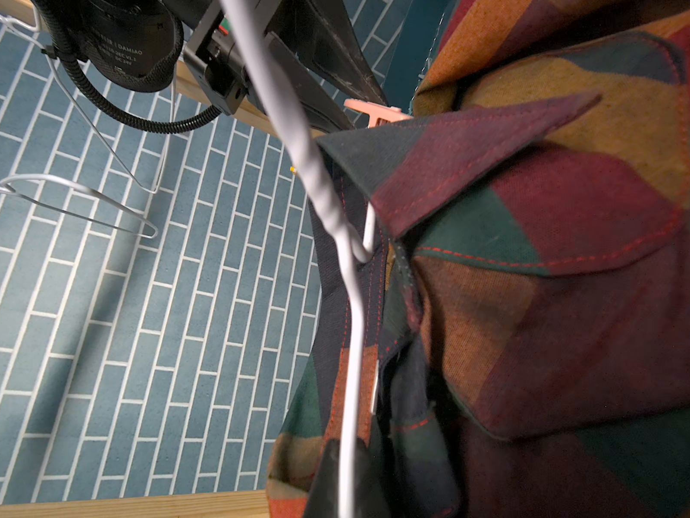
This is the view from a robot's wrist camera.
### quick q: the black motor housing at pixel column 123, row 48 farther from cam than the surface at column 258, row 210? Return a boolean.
false

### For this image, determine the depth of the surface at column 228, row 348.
I'd estimate 627 mm.

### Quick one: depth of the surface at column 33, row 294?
Maybe 508 mm.

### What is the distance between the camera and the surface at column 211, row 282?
Around 638 mm.

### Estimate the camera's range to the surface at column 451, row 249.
It's roughly 88 mm from the lens.

